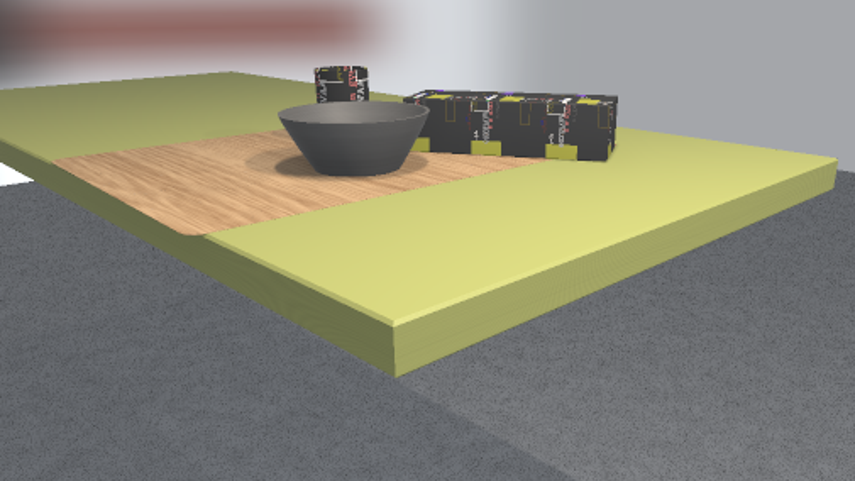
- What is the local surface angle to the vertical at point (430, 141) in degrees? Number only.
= 0
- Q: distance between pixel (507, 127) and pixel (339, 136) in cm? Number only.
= 16
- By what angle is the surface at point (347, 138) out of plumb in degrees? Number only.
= 27
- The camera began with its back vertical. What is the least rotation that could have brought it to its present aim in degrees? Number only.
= 18
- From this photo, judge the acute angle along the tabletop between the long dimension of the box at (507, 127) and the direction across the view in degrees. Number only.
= 19
